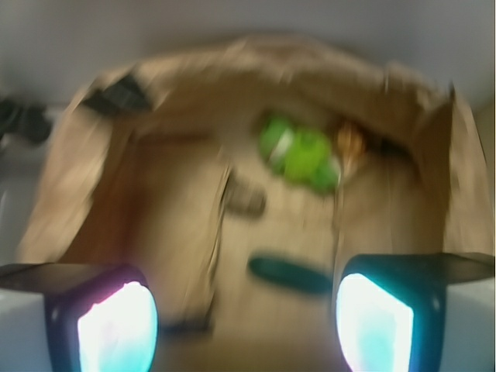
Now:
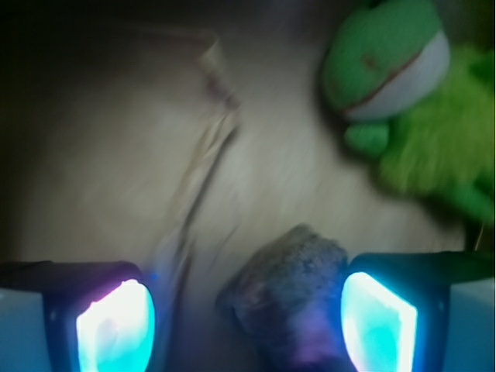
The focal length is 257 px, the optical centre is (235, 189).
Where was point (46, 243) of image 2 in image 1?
[161, 219]
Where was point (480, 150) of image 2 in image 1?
[297, 162]
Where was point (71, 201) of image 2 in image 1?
[169, 204]
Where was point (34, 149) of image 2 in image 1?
[153, 188]
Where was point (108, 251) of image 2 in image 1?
[184, 219]
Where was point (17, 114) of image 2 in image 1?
[144, 177]
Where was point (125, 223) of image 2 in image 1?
[188, 208]
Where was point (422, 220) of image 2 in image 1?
[300, 191]
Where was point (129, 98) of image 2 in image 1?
[183, 166]
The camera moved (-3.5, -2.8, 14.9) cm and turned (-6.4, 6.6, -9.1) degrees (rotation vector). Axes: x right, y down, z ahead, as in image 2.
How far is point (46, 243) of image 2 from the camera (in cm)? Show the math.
Match in image 1: (161, 219)
Lens distortion: too large to triangulate
Depth by eye: about 7.8 cm
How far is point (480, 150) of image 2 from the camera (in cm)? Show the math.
Match in image 1: (297, 162)
Lens distortion: too large to triangulate
Depth by eye: about 6.3 cm
